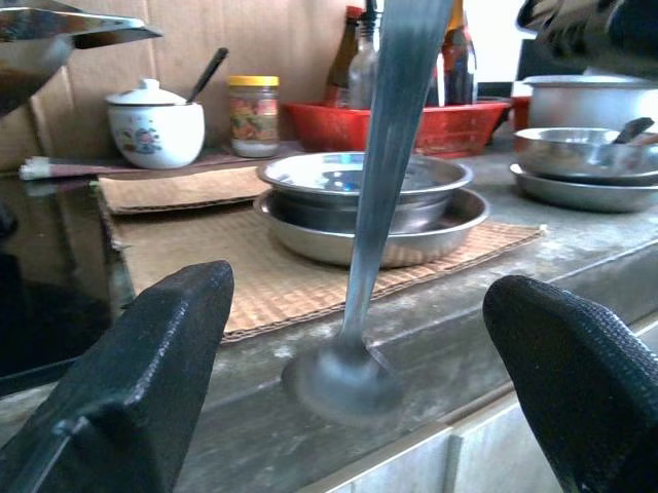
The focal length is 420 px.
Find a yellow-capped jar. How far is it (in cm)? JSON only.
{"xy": [254, 112], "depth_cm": 62.2}
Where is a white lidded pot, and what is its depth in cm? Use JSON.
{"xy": [154, 129], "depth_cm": 53.2}
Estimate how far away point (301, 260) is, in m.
0.284
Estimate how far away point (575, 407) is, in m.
0.070
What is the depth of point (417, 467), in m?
0.271
